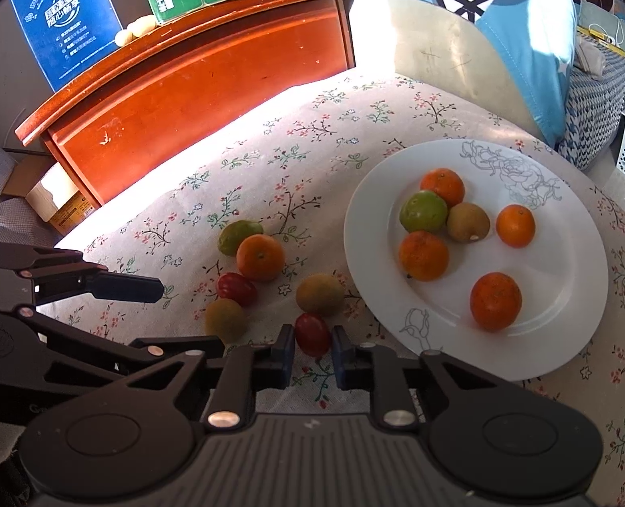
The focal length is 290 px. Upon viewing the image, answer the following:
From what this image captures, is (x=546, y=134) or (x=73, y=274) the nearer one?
(x=73, y=274)

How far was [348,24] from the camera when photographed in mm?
358

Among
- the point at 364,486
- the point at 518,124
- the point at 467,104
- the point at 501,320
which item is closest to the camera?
the point at 364,486

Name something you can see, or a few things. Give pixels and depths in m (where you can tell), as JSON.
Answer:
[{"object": "red tomato", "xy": [236, 288], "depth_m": 0.188}, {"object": "white plate", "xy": [575, 313]}, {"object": "green fruit", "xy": [237, 235], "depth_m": 0.212}, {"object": "red-brown wooden cabinet", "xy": [195, 85], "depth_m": 0.313}]

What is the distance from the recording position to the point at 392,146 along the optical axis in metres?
0.26

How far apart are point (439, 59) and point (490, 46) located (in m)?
0.08

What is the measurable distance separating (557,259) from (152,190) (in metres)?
0.41

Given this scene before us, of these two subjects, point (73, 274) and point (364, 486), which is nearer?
point (364, 486)

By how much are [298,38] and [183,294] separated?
1.183 feet

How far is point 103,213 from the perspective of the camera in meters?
0.32

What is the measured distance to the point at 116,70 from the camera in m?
0.23

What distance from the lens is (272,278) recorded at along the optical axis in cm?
20.5

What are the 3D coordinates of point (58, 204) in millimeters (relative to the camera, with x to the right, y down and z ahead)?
(-451, -91, 381)

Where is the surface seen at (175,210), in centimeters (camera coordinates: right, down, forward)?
(-13.9, -4.5, 27.9)

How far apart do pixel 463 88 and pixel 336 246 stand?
0.853 feet

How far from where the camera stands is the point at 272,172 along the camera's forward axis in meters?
0.28

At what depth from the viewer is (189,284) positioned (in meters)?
0.22

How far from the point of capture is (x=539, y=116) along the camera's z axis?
21.5 centimetres
